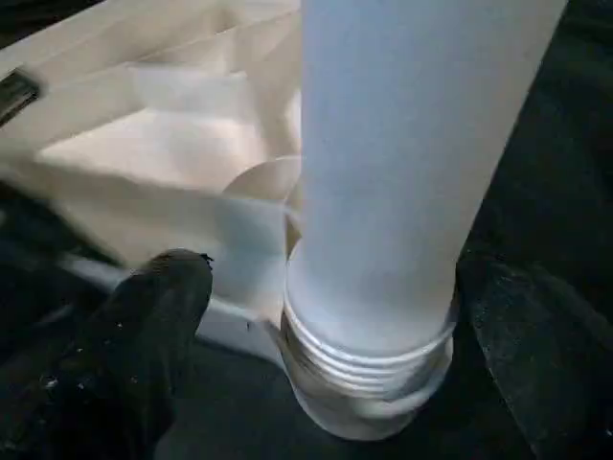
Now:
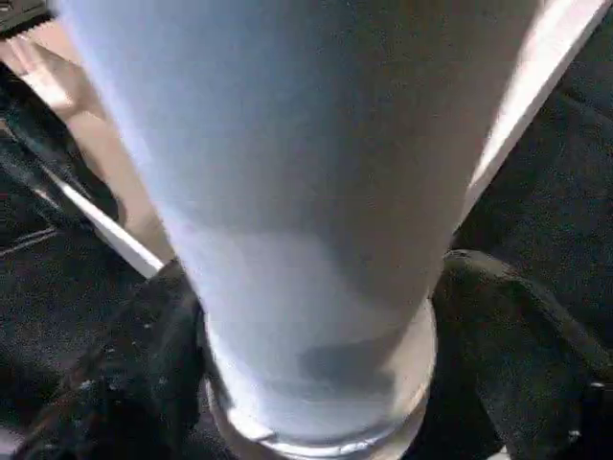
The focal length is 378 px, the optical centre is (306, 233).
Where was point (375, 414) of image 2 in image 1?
moved
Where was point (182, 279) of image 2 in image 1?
on the gripper
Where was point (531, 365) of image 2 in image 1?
on the gripper
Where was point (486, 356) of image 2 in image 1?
on the gripper
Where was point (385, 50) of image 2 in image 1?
out of view
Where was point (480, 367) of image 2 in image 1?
on the gripper
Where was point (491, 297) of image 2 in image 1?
on the gripper
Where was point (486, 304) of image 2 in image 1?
on the gripper
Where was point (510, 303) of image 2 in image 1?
on the gripper
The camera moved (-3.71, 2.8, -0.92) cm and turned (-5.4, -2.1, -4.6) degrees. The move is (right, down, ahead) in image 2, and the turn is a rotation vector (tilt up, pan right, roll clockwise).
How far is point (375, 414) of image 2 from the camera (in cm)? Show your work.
Match in image 1: it moved, so can't triangulate
Estimated depth ≈ 7.3 cm
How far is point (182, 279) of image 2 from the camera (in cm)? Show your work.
Match in image 1: it moves with the camera, so can't triangulate
Estimated depth ≈ 8.0 cm
